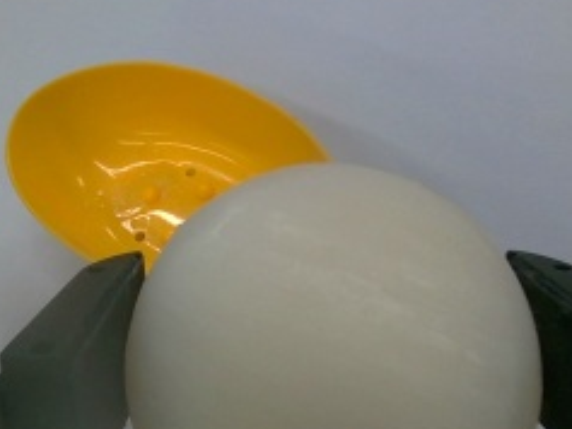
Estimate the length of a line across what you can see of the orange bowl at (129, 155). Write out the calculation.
Actual span ~ 8.6 cm
Edges: (34, 213), (243, 87)
Span in pixels = sqrt((243 - 34)**2 + (213 - 87)**2) = 244 px
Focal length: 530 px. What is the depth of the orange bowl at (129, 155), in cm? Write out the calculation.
Distance from the camera = focal length * actual span / span in pixels = 530 * 8.6 / 244 = 18.7 cm
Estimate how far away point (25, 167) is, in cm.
17.7
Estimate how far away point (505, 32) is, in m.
0.236
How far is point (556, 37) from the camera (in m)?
0.231
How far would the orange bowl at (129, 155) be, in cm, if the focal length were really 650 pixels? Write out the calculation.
Distance from the camera = focal length * actual span / span in pixels = 650 * 8.6 / 244 = 22.9 cm
